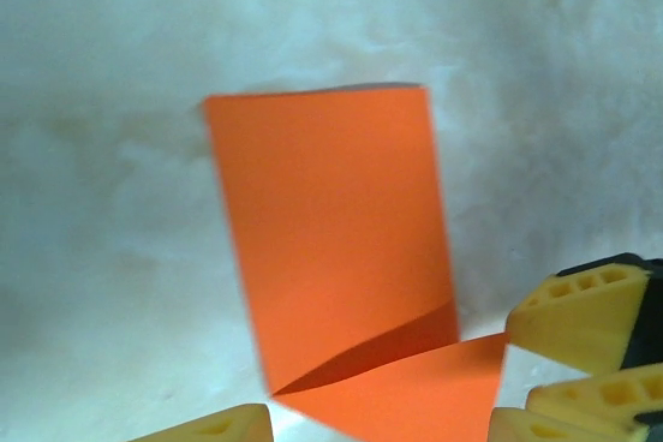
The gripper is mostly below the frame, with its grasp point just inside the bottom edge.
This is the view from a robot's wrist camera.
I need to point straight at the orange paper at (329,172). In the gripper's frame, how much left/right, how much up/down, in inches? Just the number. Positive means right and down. [-0.7, -1.0]
